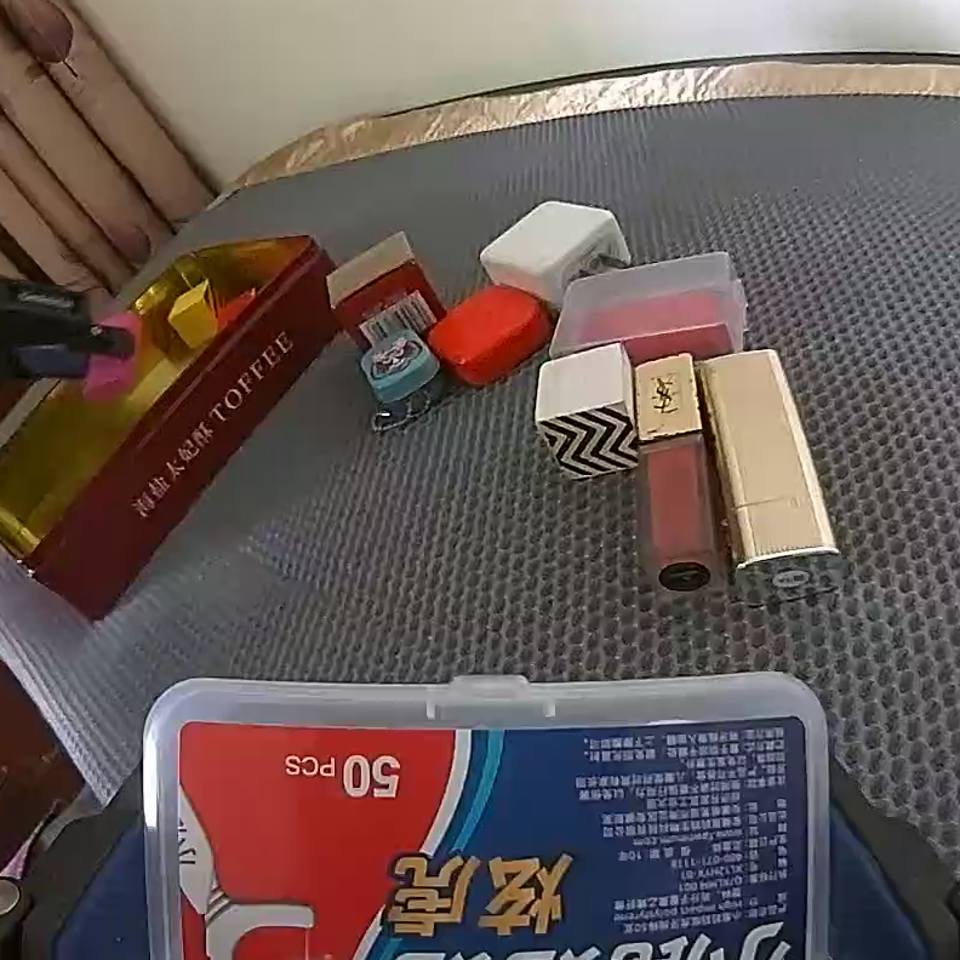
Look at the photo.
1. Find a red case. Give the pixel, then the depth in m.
(487,333), 0.314 m
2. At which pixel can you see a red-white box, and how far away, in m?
(384,295), 0.326 m
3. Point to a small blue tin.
(399,373)
